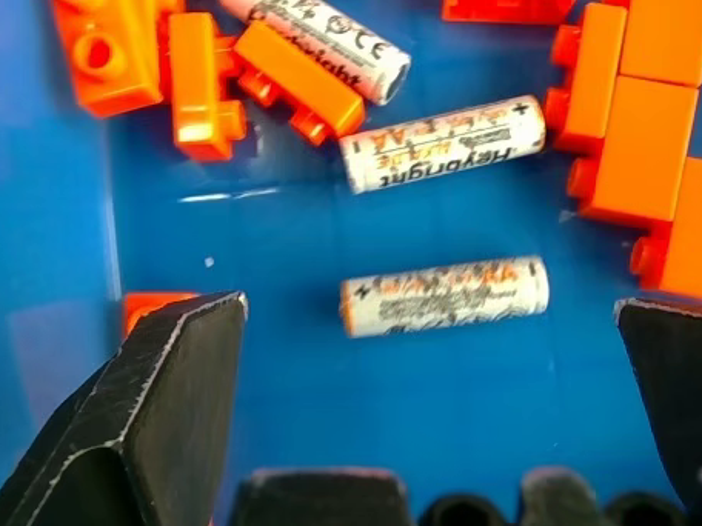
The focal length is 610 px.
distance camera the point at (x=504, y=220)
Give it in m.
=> approx. 0.148 meters
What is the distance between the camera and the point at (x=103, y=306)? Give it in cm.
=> approx. 14.3 centimeters
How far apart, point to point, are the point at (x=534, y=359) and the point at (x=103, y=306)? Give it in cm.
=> approx. 10.2 centimeters
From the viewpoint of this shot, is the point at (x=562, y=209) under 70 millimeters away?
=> no
